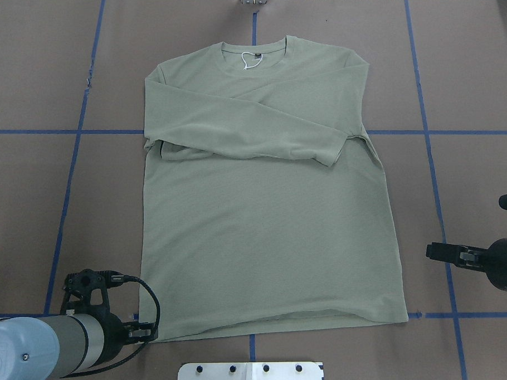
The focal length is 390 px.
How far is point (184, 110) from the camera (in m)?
0.915
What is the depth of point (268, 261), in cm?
79.4
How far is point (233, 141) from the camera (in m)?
0.873
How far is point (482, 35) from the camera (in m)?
1.002
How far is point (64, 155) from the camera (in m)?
0.869
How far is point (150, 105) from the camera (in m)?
0.906
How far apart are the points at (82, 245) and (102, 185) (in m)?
0.136
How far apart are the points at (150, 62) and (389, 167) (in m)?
0.627
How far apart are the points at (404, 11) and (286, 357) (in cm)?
89.6
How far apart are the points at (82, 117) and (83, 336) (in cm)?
56.4
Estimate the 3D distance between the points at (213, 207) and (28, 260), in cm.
38.5
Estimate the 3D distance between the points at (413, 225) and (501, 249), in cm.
29.1
